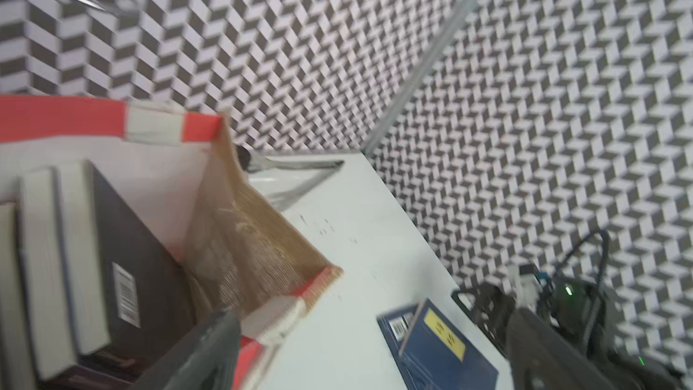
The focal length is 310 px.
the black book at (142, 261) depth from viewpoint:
27.2 cm
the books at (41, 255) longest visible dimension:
12.1 cm
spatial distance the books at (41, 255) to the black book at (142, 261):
8.4 cm
